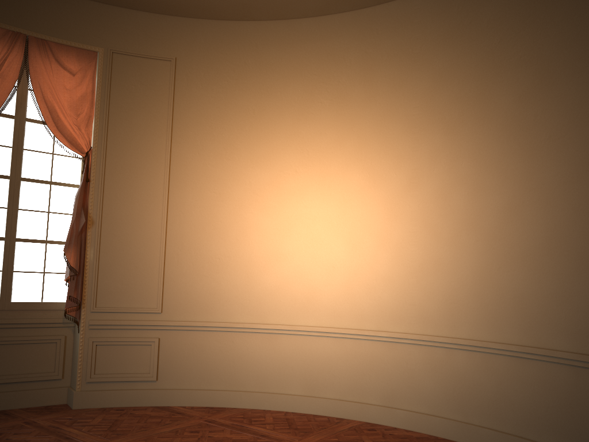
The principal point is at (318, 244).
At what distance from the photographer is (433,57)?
16.2 feet

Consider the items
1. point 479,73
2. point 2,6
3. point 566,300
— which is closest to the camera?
point 566,300

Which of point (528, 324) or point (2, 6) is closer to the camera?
point (528, 324)

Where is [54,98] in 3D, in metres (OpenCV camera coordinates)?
(-2.69, -1.49, 5.21)

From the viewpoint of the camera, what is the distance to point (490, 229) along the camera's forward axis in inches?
173

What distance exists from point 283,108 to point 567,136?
2945 mm

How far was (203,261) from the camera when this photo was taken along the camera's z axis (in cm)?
554

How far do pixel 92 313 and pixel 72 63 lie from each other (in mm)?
2618

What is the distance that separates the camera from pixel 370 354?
5052mm

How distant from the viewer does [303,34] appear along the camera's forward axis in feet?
18.5

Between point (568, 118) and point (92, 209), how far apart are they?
4528 mm

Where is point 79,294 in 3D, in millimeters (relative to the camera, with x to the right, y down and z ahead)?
(-2407, 508, 5150)

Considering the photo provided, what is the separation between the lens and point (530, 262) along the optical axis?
4085 mm

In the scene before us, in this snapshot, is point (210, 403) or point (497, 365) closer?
point (497, 365)

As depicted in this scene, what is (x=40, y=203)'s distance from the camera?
17.4 ft

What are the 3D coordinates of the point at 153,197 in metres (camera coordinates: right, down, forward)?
(-1.78, -0.51, 5.51)

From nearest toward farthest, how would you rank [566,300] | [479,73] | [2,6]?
[566,300], [479,73], [2,6]

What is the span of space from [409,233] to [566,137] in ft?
5.32

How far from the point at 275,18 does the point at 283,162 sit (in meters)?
1.63

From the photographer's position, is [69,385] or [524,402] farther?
[69,385]

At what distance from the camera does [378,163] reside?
204 inches

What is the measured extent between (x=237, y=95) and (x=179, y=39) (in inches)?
35.1

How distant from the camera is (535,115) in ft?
13.6
